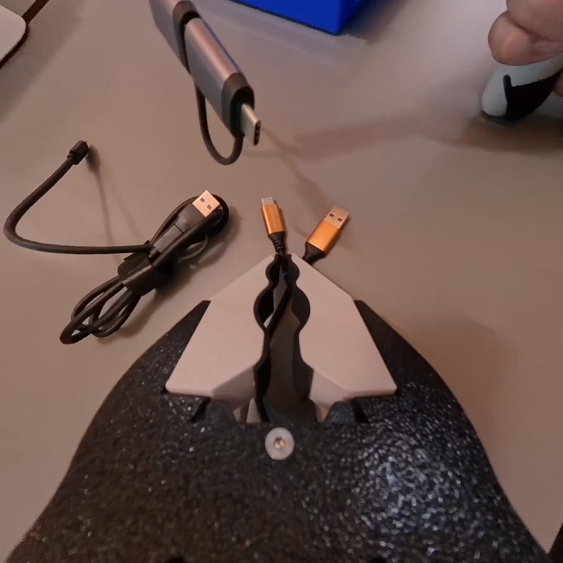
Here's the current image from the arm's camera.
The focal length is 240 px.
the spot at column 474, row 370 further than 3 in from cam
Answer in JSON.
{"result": true}
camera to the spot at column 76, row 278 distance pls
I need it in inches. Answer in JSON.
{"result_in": 7.0}
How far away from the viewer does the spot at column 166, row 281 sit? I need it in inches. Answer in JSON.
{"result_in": 6.5}
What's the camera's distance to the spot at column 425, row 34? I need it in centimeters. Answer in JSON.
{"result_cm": 17.5}
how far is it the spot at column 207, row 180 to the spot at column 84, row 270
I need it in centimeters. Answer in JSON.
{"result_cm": 11.6}
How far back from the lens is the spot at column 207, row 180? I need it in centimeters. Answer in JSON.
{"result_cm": 17.9}
